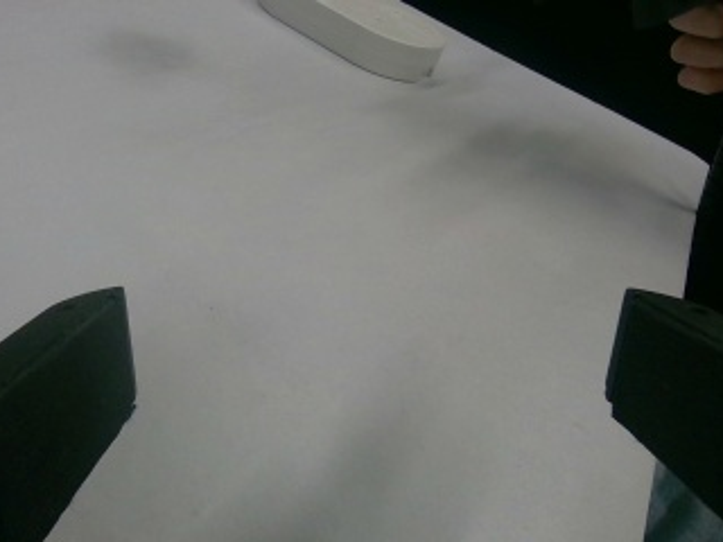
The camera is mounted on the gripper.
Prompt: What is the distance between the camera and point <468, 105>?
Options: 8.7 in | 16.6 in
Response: 16.6 in

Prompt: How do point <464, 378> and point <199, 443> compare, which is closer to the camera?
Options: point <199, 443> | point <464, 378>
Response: point <199, 443>

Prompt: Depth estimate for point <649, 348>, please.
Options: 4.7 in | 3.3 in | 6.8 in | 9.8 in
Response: 3.3 in

